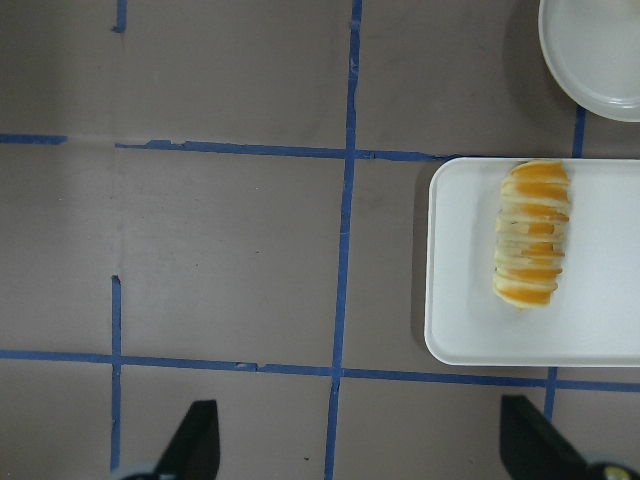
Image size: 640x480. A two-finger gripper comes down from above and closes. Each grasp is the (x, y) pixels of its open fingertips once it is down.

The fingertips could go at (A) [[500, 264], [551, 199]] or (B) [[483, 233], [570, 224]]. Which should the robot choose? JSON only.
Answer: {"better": "B", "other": "too_narrow"}

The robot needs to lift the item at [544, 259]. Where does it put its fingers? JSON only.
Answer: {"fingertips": [[485, 229], [566, 234]]}

